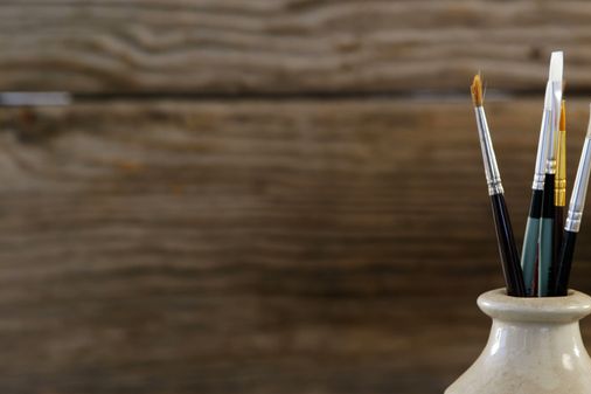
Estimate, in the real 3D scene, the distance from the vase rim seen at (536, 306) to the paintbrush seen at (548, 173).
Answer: 5 centimetres
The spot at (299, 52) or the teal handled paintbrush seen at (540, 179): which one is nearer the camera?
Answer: the teal handled paintbrush seen at (540, 179)
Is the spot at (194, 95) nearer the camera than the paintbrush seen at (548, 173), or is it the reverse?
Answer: the paintbrush seen at (548, 173)
